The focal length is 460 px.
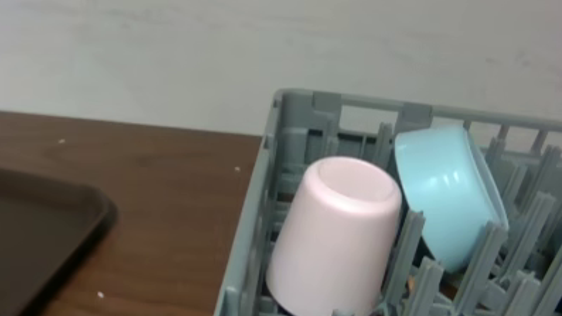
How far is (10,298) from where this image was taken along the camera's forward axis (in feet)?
1.021

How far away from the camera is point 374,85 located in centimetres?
60.0

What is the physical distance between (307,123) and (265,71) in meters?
0.125

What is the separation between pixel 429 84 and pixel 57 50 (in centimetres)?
47.4

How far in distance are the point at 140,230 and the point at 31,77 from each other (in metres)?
0.323

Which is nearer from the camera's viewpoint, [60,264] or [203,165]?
[60,264]

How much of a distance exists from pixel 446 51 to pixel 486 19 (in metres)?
0.055

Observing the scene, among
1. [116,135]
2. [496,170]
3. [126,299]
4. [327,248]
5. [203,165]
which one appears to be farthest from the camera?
[116,135]

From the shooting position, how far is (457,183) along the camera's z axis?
12.84 inches

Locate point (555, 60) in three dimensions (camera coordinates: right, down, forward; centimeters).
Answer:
(33.4, -11.8, 58.6)

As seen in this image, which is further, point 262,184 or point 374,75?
point 374,75

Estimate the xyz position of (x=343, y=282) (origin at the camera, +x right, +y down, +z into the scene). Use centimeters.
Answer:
(3.6, 7.2, 26.2)

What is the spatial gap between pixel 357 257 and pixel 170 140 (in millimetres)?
386

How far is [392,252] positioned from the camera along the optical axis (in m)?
0.340

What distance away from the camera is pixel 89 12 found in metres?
0.561

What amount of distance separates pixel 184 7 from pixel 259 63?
111mm

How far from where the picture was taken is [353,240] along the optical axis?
0.821ft

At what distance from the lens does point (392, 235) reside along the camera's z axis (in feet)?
0.878

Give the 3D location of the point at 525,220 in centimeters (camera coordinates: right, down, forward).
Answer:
(19.2, 5.0, 36.8)

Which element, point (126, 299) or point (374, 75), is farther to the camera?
point (374, 75)

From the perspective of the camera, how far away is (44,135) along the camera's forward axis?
56.0 cm

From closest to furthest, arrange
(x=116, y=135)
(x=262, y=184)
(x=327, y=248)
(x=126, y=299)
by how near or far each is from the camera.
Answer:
(x=327, y=248) → (x=262, y=184) → (x=126, y=299) → (x=116, y=135)

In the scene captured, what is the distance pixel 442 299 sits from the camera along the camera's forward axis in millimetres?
344
